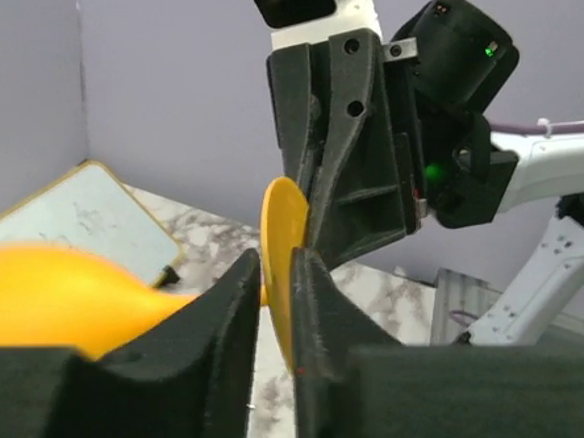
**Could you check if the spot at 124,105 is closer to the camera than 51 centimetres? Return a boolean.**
False

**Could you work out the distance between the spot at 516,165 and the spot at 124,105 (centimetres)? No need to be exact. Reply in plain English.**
distance from the spot at 516,165 to the spot at 124,105 is roughly 80 centimetres

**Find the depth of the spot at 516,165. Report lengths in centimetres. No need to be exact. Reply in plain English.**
From where the picture was taken, the spot at 516,165 is about 37 centimetres away.

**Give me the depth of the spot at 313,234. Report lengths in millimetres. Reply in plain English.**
Looking through the camera, the spot at 313,234 is about 190 millimetres away.

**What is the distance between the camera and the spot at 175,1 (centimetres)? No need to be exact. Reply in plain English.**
The spot at 175,1 is at a depth of 84 centimetres.

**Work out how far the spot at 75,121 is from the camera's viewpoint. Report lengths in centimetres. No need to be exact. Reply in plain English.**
The spot at 75,121 appears at a camera distance of 100 centimetres.

